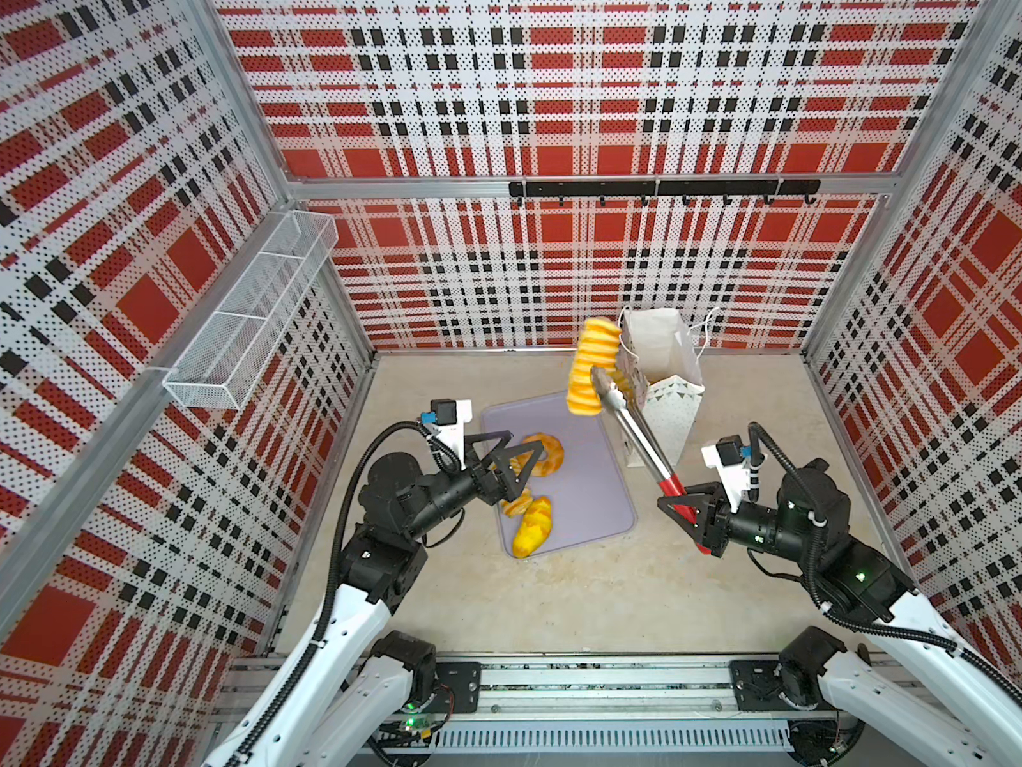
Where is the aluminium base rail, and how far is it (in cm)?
(533, 711), 74.1 cm
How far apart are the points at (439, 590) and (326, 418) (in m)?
0.51
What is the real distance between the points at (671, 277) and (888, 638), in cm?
84.0
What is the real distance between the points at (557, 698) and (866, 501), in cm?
74.3
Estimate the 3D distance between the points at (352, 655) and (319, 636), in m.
0.04
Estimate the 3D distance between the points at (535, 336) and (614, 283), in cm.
26.9
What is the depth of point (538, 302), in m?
1.18
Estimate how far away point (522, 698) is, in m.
0.74
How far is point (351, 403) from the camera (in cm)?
119.1
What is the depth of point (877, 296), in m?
1.01
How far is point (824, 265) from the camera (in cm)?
107.3
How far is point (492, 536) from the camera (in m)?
0.91
